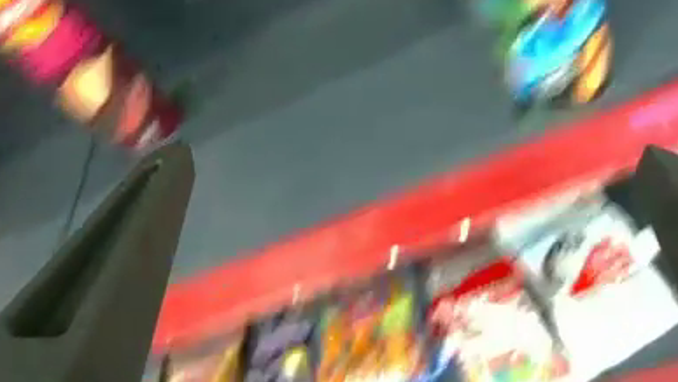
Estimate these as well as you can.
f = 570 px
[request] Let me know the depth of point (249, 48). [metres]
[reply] around 0.587m
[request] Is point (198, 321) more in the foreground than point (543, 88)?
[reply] no
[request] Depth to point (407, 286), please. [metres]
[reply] around 0.777m
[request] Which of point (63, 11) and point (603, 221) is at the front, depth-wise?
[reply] point (63, 11)
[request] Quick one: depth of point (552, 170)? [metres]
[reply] around 0.338m
